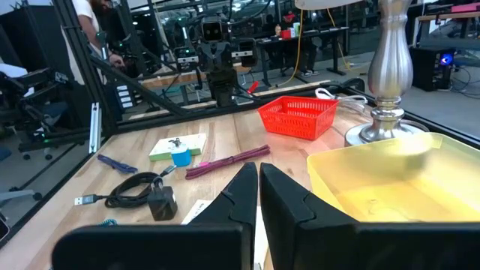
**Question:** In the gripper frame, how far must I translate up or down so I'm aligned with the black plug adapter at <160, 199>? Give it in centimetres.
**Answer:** Down by 15 centimetres

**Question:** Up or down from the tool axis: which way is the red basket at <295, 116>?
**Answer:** Down

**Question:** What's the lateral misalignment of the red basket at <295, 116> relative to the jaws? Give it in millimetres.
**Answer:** Right by 107 millimetres

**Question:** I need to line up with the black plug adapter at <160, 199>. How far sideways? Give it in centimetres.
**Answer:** Left by 12 centimetres

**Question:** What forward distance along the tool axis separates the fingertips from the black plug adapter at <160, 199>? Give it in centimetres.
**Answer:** About 19 centimetres

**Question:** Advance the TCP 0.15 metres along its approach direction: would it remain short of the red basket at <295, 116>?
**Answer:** Yep

